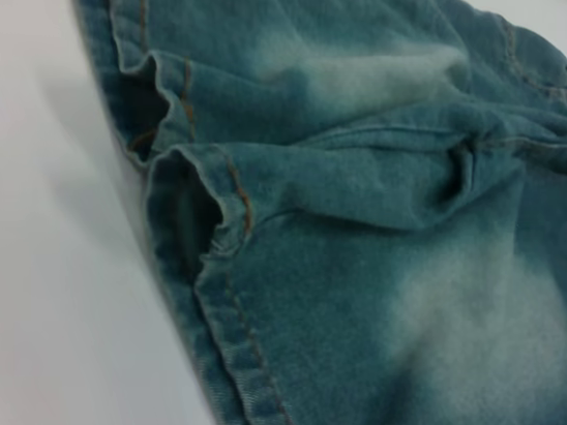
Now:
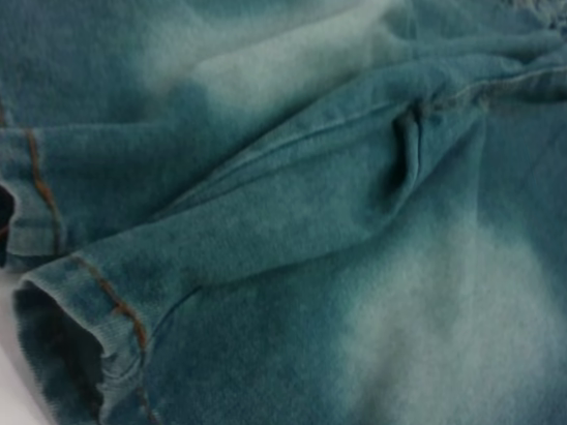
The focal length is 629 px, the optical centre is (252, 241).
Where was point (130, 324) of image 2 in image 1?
[244, 208]
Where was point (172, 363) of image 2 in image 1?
[256, 269]
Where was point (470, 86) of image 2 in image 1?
[516, 138]
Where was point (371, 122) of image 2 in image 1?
[434, 140]
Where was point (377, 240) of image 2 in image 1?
[427, 234]
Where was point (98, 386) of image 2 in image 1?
[201, 256]
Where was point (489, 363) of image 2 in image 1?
[514, 358]
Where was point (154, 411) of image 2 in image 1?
[236, 297]
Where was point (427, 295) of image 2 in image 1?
[466, 288]
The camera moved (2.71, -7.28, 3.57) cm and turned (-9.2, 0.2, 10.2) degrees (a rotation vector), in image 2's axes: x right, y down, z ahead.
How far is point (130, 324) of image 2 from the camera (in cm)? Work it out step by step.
Same point in image 1: (244, 208)
Lens distortion: small
With the camera's turn undone = (244, 208) rotated by (9.2, -0.2, -10.2) degrees = (227, 108)
Disparity in y = 108 - 324 = -216 px
Pixels from centre = 108 - 241 = -133 px
Depth = (focal length · move down - pixels from centre · move ahead) / disparity = (629 · (-7.28) - (-133) · 3.57) / (-216) = (-4579.12 - (-474.81)) / (-216) = -4104.31 / (-216) = 19.0 cm
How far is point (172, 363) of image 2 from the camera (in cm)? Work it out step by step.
Same point in image 1: (256, 269)
Lens distortion: small
With the camera's turn undone = (256, 269) rotated by (9.2, -0.2, -10.2) degrees = (250, 167)
Disparity in y = 167 - 363 = -196 px
Pixels from centre = 167 - 241 = -74 px
Depth = (focal length · move down - pixels from centre · move ahead) / disparity = (629 · (-7.28) - (-74) · 3.57) / (-196) = (-4579.12 - (-264.18)) / (-196) = -4314.94 / (-196) = 22.0 cm
